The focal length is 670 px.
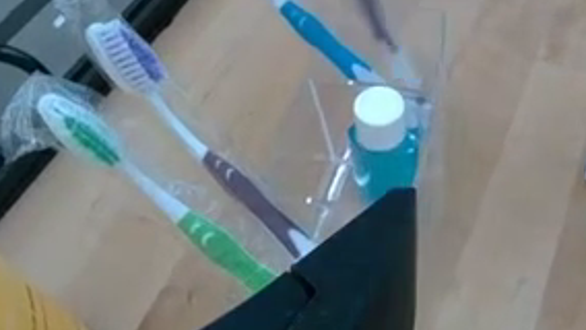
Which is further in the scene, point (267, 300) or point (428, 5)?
point (428, 5)

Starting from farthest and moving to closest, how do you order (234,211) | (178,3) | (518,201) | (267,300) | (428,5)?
(178,3)
(428,5)
(234,211)
(518,201)
(267,300)

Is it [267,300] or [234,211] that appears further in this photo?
[234,211]

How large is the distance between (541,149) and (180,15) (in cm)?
27.0

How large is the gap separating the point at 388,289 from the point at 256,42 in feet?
1.30

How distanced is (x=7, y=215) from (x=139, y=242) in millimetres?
83

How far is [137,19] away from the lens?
1.565ft

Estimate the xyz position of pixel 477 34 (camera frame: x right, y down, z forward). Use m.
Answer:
(0.122, -0.087, 0.428)

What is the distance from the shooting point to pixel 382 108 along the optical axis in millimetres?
291

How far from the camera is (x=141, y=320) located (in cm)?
36.9

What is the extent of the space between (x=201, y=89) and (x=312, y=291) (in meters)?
0.39

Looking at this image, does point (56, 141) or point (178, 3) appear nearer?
point (56, 141)

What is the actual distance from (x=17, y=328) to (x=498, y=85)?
27.9 cm

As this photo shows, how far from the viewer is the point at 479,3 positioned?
44.3 cm

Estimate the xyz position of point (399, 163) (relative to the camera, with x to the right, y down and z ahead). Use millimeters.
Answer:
(49, 0, 309)

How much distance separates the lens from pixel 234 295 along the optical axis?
36.6 centimetres

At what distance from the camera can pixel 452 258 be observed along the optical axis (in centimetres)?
34.9

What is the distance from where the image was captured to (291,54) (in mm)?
451

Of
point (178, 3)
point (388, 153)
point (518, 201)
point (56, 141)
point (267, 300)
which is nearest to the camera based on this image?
point (267, 300)

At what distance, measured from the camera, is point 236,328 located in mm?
67

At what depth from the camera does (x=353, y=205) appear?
14.92 inches

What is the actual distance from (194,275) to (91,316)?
53 millimetres

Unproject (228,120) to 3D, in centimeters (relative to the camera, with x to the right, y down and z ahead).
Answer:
(-3.8, -2.8, 43.0)
